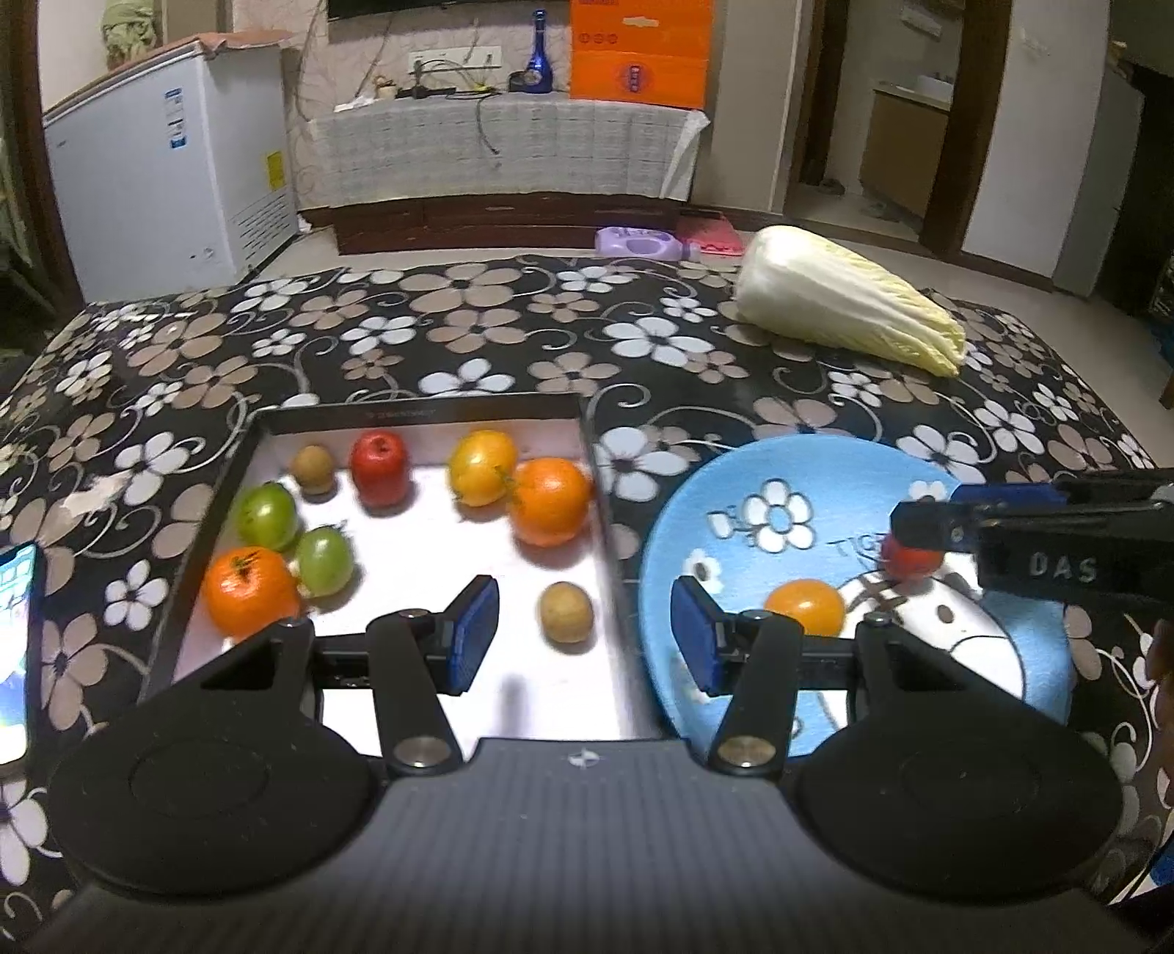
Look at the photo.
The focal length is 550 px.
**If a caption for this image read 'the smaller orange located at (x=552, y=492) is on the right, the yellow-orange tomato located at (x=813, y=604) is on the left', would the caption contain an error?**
yes

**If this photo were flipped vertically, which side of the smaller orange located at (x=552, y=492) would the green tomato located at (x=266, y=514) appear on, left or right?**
left

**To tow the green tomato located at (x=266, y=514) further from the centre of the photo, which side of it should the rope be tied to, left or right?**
left

